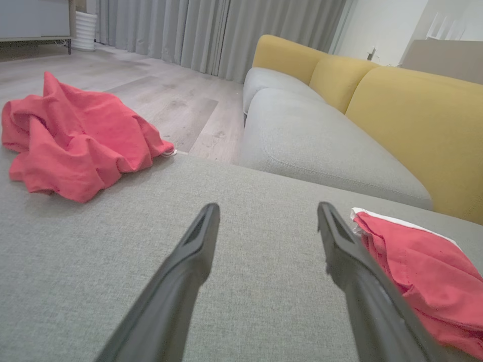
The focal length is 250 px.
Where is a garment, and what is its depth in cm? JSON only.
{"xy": [83, 140], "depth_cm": 27.0}
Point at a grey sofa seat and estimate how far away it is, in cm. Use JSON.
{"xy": [306, 144], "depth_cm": 72.0}
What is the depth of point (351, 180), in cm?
66.2
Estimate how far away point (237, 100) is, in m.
2.56
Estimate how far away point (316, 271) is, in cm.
26.5
